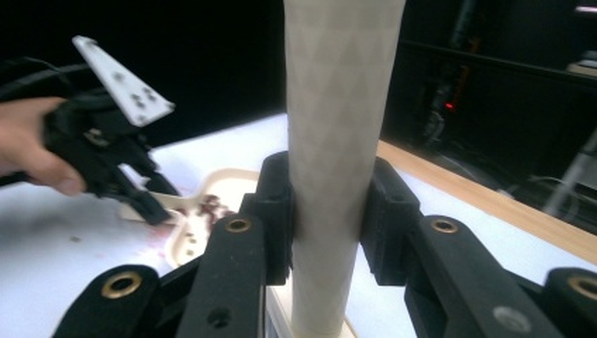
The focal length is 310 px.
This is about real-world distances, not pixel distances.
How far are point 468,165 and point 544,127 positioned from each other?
0.457 meters

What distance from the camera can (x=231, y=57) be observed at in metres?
1.177

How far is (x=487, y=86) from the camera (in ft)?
5.310

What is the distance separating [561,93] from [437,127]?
58.9cm

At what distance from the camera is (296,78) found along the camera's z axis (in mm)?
68

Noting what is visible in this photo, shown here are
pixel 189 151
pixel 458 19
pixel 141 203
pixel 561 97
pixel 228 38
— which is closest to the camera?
pixel 141 203

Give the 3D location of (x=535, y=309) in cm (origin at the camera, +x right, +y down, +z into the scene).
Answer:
(3.8, 2.3, 4.9)

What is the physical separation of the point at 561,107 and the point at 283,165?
168.5 cm

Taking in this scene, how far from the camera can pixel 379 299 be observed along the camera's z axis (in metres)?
0.270

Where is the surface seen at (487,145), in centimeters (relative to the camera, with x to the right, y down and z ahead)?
(104.4, -12.6, 167.4)

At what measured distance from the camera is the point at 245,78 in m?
1.272

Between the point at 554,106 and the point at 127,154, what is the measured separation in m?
1.678

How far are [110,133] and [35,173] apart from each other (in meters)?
0.066

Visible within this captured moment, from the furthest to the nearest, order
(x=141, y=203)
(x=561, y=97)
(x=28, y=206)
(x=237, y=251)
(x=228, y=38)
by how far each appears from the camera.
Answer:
(x=561, y=97) → (x=228, y=38) → (x=28, y=206) → (x=141, y=203) → (x=237, y=251)

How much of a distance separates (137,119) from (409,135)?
5.504 feet

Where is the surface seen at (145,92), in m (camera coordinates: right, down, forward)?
(-0.133, -0.067, 0.266)

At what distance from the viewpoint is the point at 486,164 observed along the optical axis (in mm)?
1701

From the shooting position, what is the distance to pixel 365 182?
3.23 inches

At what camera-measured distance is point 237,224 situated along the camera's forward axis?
0.073 metres

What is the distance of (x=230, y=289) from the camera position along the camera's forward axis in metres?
0.053

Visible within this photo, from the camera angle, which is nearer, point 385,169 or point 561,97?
point 385,169

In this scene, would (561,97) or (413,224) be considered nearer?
(413,224)
